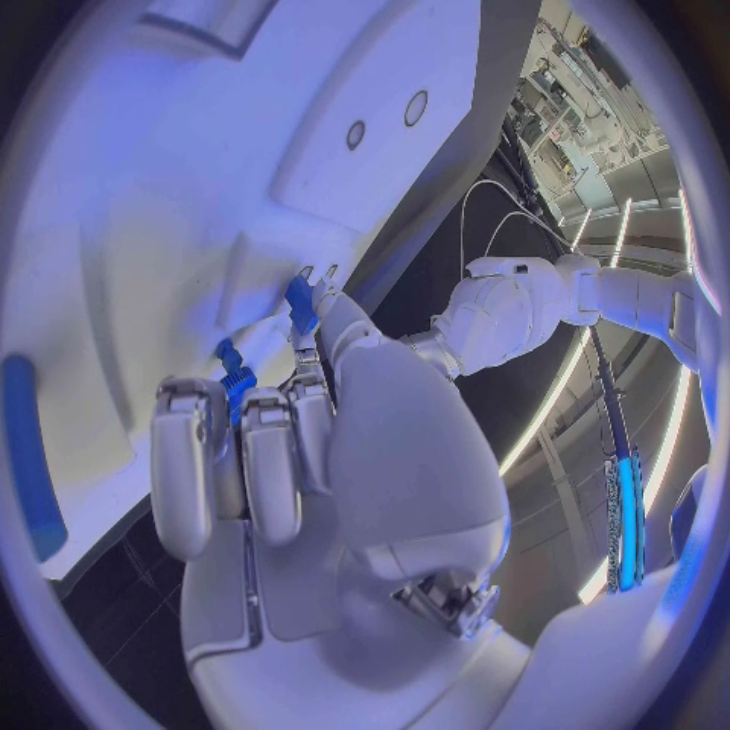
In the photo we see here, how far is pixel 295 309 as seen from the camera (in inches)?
5.17

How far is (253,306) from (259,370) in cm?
10.4

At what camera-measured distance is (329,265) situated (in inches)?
6.66

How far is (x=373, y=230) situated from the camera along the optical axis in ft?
0.64

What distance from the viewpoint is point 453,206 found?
1.601 feet

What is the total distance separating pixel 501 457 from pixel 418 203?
1.32m

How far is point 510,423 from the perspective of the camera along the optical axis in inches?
40.72

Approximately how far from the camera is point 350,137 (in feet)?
0.26

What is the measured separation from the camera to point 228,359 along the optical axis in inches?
4.87

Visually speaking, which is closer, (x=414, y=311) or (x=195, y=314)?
(x=195, y=314)

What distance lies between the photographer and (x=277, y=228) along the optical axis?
9.6 cm

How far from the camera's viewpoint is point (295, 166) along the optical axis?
7.2cm

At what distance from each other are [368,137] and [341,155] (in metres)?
0.02

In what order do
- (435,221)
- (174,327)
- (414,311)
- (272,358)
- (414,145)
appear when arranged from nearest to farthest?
(174,327)
(414,145)
(272,358)
(435,221)
(414,311)

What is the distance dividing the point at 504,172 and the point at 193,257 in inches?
32.54

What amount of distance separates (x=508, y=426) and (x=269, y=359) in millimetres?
1342

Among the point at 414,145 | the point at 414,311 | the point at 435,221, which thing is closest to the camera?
the point at 414,145

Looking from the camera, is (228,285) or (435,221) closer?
(228,285)

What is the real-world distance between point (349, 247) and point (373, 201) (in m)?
0.04

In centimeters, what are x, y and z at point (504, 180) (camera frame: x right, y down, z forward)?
(47.3, -48.0, 46.4)

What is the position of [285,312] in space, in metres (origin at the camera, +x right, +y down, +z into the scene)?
(-0.065, -0.037, 0.174)

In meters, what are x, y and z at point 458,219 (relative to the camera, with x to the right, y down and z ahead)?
(0.300, -0.349, 0.517)

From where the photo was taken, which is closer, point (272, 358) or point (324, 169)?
point (324, 169)
